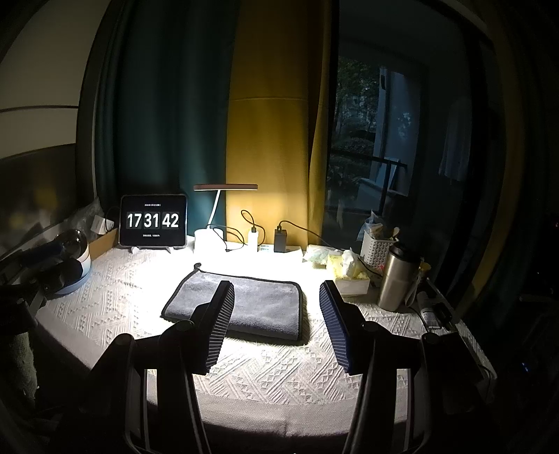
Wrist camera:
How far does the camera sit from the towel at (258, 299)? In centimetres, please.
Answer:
48.3 cm
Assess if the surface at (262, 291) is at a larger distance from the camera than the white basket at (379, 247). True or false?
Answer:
false
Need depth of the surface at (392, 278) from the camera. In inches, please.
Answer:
17.4 in
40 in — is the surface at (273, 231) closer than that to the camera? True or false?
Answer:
true
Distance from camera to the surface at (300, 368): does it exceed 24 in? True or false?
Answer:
false
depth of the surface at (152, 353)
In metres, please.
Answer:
0.063 m
